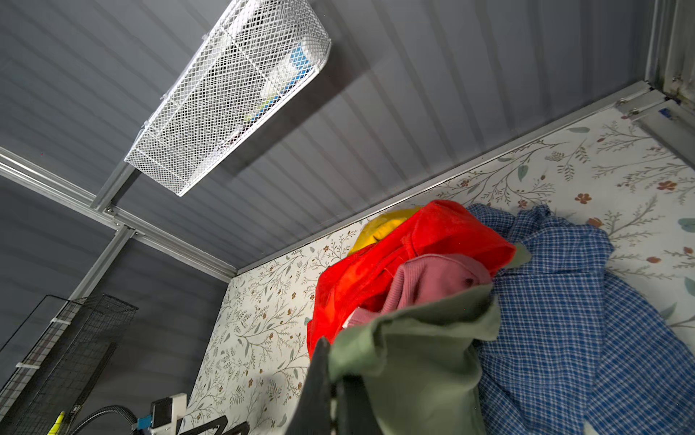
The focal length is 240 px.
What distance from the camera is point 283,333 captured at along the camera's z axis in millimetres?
605

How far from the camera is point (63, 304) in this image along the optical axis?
1.993 ft

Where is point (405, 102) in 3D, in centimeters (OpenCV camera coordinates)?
(12.9, -19.0, 45.3)

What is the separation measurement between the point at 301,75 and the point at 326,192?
35.2 cm

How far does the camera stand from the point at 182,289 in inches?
33.12

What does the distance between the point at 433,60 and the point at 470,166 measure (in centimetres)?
22.4

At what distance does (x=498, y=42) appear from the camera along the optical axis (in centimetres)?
37.5

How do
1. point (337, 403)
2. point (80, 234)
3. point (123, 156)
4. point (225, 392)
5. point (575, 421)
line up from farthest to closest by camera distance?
point (80, 234) → point (225, 392) → point (123, 156) → point (575, 421) → point (337, 403)

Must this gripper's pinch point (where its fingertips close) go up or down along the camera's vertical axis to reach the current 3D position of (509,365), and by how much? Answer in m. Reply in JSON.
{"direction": "down", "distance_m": 0.117}

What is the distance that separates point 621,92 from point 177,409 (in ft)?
2.86

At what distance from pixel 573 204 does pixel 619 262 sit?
0.299 ft

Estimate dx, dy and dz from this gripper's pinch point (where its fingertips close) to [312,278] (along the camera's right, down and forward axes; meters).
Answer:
(-0.061, 0.114, 0.549)

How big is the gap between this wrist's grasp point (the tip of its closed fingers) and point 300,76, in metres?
0.30

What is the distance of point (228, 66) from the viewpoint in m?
0.39

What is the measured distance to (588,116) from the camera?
1.372 feet

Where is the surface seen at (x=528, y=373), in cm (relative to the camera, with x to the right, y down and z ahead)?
(21.4, 16.8, 27.0)

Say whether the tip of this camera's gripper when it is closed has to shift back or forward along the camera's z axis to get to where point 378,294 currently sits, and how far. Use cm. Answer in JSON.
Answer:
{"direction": "forward", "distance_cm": 23.8}

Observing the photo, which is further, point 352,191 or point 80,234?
point 80,234

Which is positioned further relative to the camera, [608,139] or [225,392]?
[225,392]

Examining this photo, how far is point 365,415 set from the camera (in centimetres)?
5.9

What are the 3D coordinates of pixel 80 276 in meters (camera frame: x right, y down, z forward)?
(-0.689, 0.164, 0.655)

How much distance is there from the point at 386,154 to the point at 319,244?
0.30 metres

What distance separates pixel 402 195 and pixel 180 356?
2.702ft

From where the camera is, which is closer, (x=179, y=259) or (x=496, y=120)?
(x=496, y=120)

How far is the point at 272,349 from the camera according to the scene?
0.60m

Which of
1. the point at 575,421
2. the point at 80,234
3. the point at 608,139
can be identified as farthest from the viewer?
the point at 80,234

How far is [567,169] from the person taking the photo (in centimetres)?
38.5
